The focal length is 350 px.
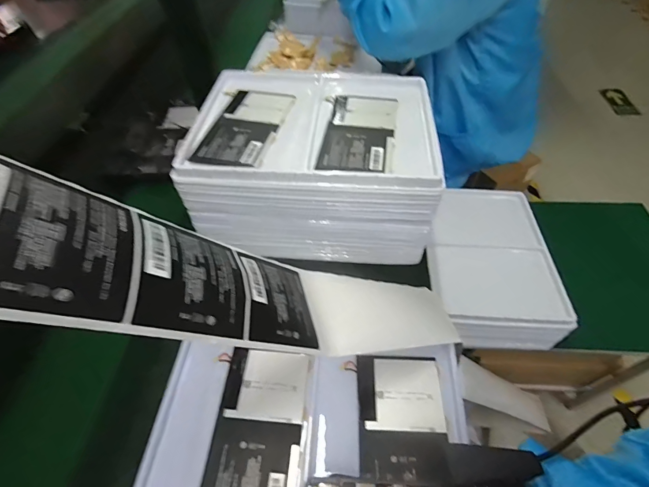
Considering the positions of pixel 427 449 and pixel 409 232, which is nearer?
pixel 427 449

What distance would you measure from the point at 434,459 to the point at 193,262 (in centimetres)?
30.5

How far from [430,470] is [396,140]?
37.3 cm

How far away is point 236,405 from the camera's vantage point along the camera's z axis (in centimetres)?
37.2

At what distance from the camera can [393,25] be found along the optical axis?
0.664 metres

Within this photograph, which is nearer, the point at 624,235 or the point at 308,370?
the point at 308,370

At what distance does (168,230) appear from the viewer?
0.235 m

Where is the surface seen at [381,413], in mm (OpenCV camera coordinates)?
(60, 181, 369)

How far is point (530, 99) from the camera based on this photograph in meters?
0.963

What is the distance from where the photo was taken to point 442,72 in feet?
2.707

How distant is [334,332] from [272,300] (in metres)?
0.081

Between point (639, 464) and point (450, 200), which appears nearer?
point (639, 464)

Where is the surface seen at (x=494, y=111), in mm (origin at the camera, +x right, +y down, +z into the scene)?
(453, -352, 925)

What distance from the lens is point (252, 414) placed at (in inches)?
14.35

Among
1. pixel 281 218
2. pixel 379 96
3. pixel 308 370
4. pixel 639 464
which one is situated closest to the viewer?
pixel 639 464

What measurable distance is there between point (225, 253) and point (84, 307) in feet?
0.355

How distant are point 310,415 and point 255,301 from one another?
0.179 meters

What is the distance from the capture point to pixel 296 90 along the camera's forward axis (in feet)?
1.751

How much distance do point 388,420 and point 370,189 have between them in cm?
25.6

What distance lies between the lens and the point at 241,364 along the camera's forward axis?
39.8 centimetres

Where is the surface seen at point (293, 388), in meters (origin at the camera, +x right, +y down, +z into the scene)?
(-0.034, 0.160, 0.384)

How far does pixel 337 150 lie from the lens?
0.436 metres

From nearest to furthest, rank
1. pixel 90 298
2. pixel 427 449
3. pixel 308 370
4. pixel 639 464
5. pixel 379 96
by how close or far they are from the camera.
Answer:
pixel 90 298 < pixel 639 464 < pixel 427 449 < pixel 308 370 < pixel 379 96
